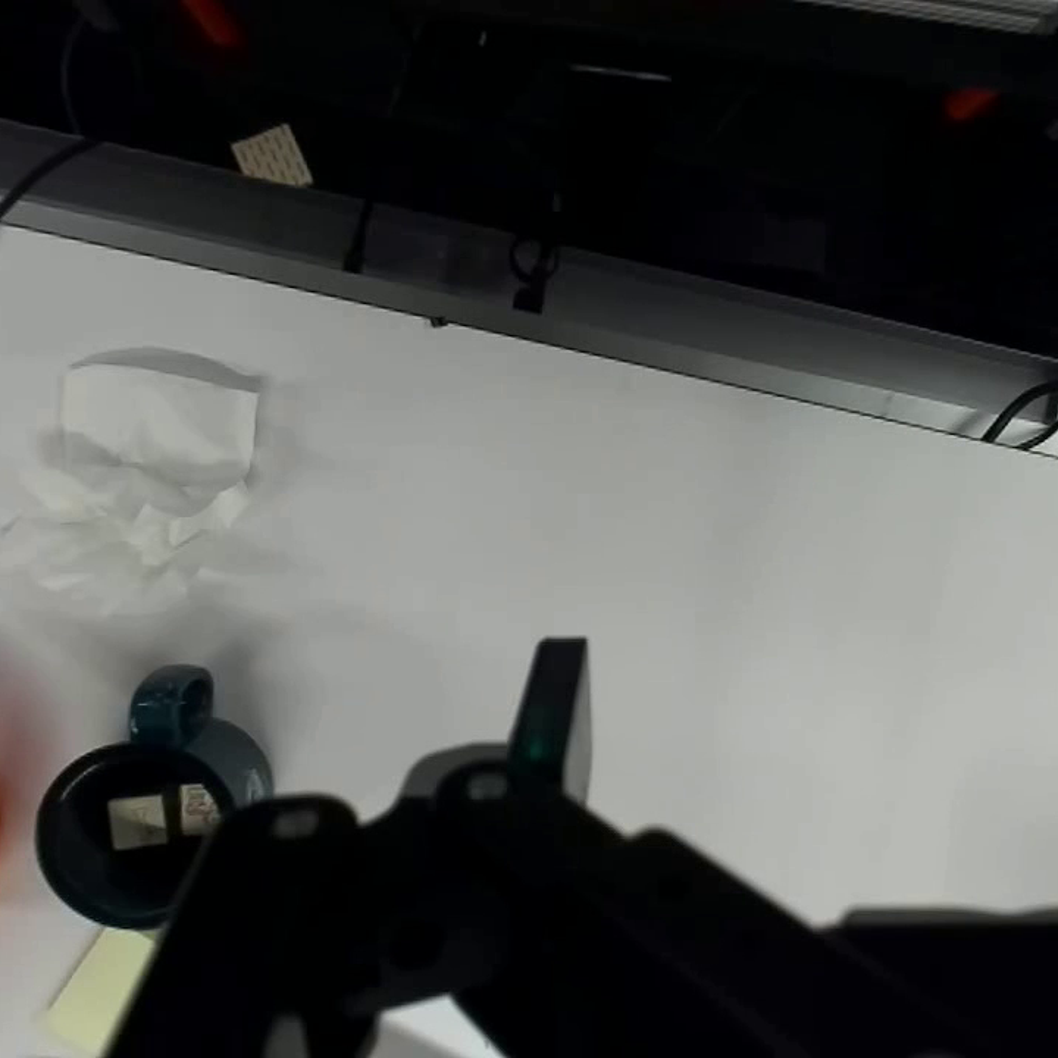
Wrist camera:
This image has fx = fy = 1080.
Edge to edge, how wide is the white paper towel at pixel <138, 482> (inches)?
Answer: 4.6
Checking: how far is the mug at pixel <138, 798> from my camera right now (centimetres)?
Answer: 57.2
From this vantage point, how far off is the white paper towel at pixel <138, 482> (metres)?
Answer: 0.647
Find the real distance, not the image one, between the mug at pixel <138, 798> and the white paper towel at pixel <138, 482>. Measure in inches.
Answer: 7.5
